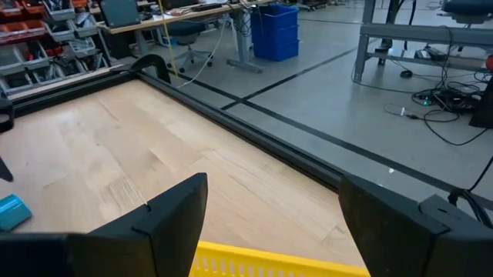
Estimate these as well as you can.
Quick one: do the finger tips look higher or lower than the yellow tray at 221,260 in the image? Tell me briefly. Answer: The finger tips are higher in the image.
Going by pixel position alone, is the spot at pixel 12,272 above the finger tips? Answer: No.
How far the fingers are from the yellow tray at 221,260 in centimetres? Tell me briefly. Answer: About 10.1 centimeters straight-line.
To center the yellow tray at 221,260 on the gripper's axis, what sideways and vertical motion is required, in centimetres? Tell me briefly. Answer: Go 2.9 centimeters left and 8.7 centimeters down.
